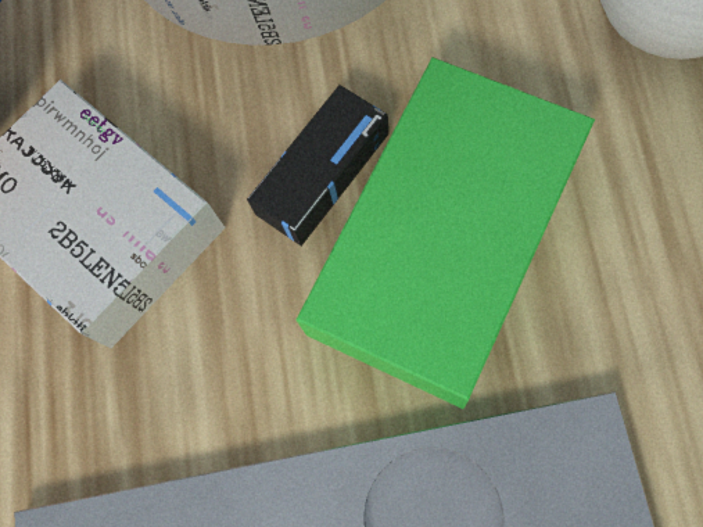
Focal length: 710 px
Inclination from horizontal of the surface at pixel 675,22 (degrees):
78°
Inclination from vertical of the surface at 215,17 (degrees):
8°
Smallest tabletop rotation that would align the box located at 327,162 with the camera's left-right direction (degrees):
53°
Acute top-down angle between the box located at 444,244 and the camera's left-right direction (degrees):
64°
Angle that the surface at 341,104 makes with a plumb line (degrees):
90°
